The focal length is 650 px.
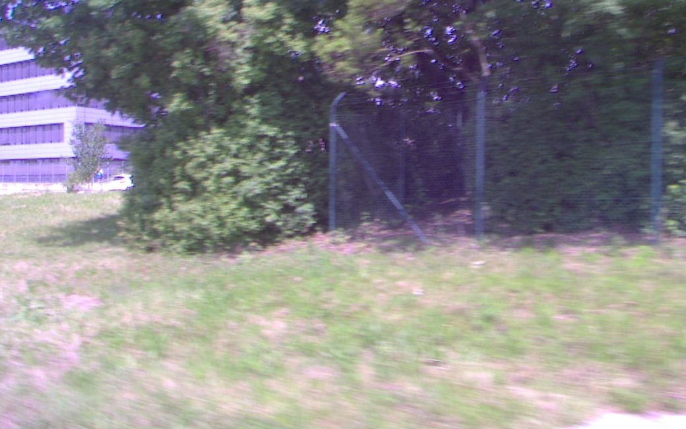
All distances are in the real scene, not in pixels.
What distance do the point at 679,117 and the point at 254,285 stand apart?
6.60 m

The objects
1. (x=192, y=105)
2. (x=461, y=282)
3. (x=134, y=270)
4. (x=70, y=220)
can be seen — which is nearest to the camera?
(x=461, y=282)

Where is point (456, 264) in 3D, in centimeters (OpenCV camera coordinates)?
(158, 67, 888)

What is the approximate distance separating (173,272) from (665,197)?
741 cm

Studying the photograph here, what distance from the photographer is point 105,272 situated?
10264mm

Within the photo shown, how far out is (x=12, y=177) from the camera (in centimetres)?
8537

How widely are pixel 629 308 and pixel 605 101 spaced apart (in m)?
4.89

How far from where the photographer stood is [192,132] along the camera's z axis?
11363 mm

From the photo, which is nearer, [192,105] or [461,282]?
[461,282]

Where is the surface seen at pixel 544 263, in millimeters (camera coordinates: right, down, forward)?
(2645, 623, 8260)

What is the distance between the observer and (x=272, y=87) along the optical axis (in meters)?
11.6

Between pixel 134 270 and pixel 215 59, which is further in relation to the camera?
pixel 215 59

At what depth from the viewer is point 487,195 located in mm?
10993

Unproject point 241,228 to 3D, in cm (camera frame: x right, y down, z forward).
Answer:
(-163, 21, 1114)

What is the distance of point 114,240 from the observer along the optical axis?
13.1 meters

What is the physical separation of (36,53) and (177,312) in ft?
30.8

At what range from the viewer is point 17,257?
11.6 m

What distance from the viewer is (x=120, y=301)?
758 cm

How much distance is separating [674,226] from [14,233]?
13.1 m

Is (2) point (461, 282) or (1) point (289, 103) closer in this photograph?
(2) point (461, 282)

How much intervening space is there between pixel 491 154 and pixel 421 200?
295cm

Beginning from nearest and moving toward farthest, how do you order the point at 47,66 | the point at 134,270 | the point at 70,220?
the point at 134,270, the point at 47,66, the point at 70,220

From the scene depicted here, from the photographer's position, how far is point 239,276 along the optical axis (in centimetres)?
907
